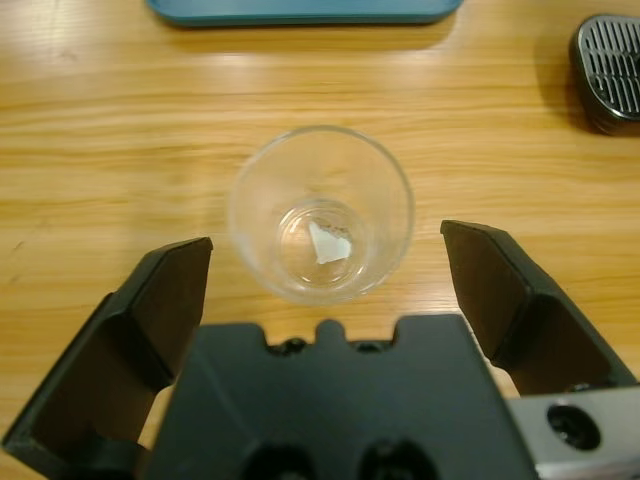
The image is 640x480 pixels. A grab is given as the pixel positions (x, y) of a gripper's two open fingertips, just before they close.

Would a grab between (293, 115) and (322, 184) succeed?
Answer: Yes

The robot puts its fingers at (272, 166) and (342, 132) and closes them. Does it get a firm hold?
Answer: No

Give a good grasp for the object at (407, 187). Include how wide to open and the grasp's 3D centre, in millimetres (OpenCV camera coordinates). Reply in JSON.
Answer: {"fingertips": [[226, 160], [327, 190]], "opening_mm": 62, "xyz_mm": [-29, -49, 173]}

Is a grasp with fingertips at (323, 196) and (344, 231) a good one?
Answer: No

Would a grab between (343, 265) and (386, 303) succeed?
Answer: Yes

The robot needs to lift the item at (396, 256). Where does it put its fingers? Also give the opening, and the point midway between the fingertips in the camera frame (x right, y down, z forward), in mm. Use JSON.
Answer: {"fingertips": [[336, 252], [401, 311]], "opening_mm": 55, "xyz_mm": [27, 14, 189]}

